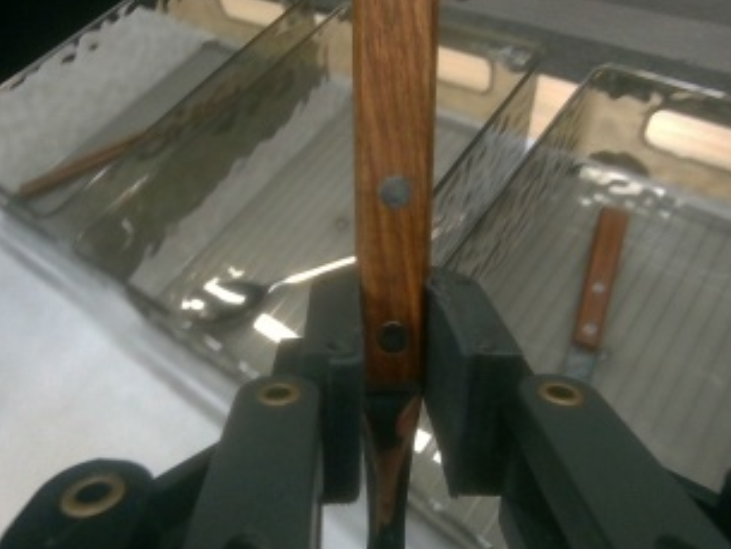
- the camera and the point at <243, 190> more than 7.9 inches apart?
- yes
- Between the point at <92, 53> and the point at <303, 298>, which is nearer the lens?
- the point at <303, 298>
- What's the range from the camera to the point at <61, 399>?
- 12.2 inches
- From where this photo was taken, how far away is the point at <399, 121>?
- 3.1 inches
